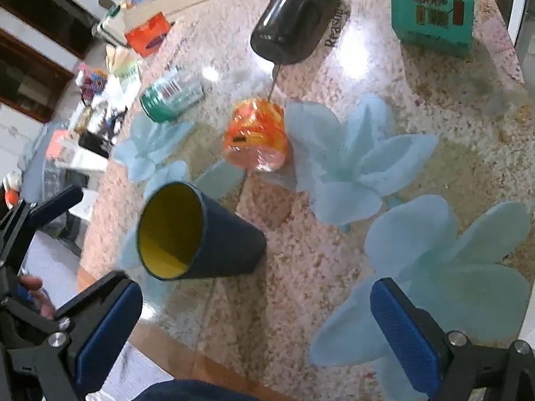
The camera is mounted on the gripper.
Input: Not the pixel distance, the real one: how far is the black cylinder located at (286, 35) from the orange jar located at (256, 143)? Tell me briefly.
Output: Around 15.2 centimeters.
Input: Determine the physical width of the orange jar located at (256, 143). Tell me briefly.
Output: Approximately 6.0 centimeters.
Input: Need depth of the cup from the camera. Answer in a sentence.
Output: I'd say 25.0 centimeters.
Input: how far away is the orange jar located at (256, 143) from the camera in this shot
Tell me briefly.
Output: Depth: 24.8 centimeters.
